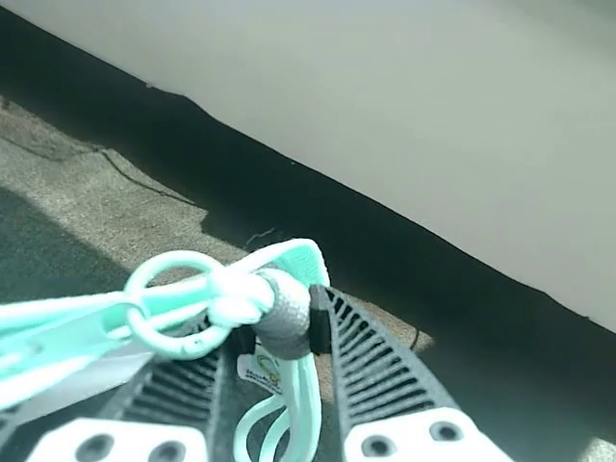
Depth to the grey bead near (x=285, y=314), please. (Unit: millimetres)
114 mm
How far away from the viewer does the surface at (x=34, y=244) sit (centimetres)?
33.0 cm
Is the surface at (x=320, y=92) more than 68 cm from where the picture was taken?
no
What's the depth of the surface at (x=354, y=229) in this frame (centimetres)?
41.2 cm
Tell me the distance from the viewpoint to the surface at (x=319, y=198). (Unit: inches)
16.9 in
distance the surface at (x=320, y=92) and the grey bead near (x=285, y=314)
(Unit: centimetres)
28.7 cm
